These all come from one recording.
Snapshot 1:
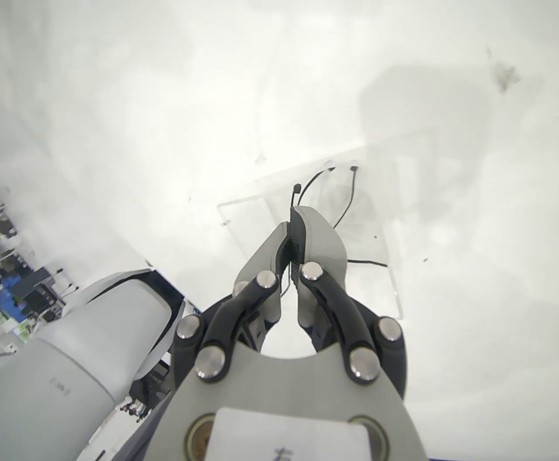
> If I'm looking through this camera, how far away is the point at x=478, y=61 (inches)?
It's 3.2 inches away.
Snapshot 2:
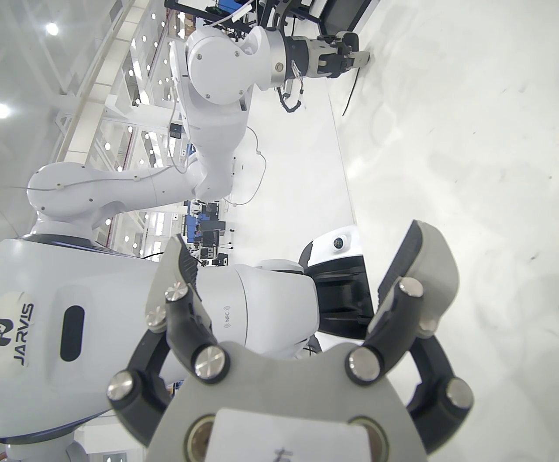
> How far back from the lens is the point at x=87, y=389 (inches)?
Roughly 9.6 inches from the viewpoint.
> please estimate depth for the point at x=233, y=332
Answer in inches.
It's roughly 15.0 inches from the lens.
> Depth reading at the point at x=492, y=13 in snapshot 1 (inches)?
That's 2.8 inches.
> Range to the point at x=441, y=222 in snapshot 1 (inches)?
Somewhere near 4.7 inches.
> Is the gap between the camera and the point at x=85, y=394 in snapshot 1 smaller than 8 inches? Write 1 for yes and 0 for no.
0
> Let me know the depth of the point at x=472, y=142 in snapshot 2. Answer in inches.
Estimated at 7.9 inches.
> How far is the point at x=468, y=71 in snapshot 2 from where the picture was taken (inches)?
Its depth is about 8.1 inches.
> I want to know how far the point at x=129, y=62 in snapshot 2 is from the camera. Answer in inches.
It's roughly 162.8 inches from the lens.
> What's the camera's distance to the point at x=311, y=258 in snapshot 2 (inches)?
Roughly 40.8 inches from the viewpoint.
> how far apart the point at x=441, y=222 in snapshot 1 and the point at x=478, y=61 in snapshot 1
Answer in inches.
Roughly 3.1 inches.
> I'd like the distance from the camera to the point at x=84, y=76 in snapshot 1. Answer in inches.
6.7 inches or so.
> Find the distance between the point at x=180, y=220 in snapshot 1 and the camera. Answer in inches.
Maybe 8.7 inches.
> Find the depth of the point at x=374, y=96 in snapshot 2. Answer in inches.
Depth: 13.0 inches.
